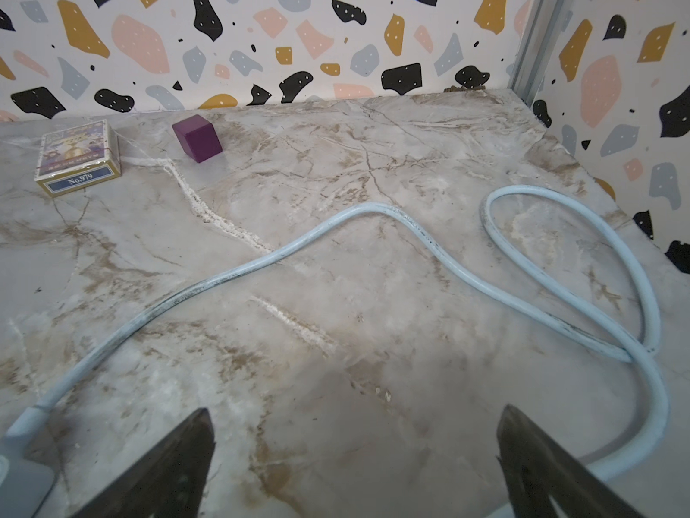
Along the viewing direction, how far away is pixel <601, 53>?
28.5cm
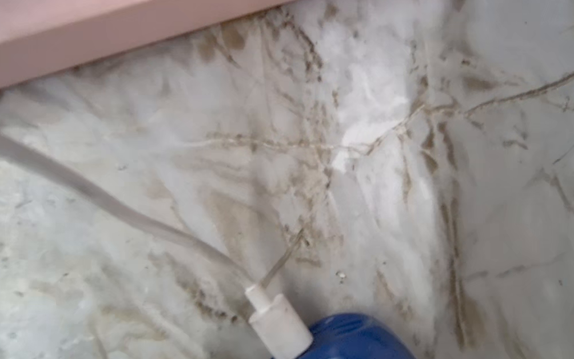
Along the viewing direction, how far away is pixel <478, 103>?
13.5cm
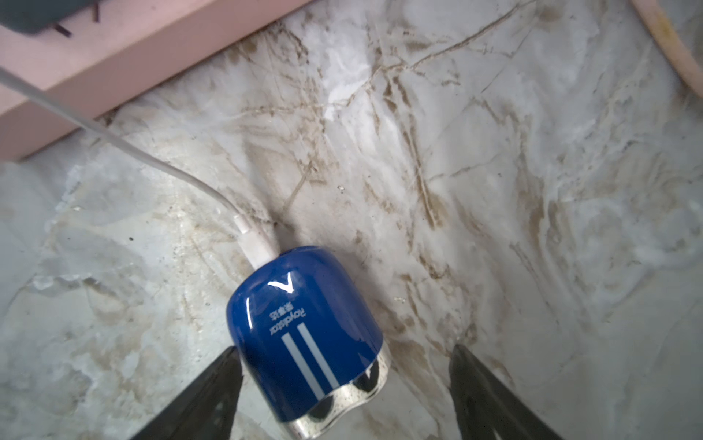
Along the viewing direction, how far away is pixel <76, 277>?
11.7cm
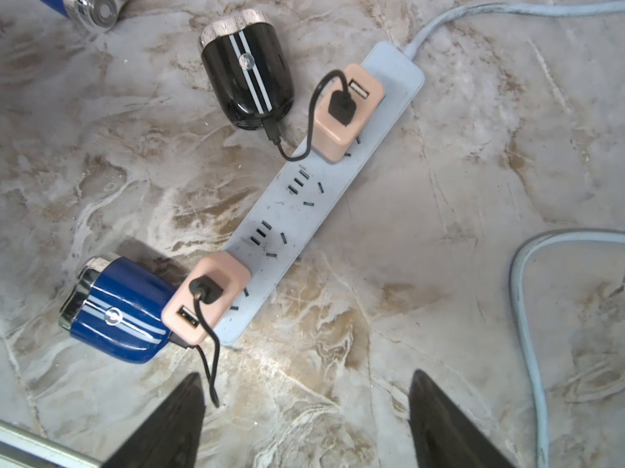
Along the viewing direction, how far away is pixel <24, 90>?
20.4cm
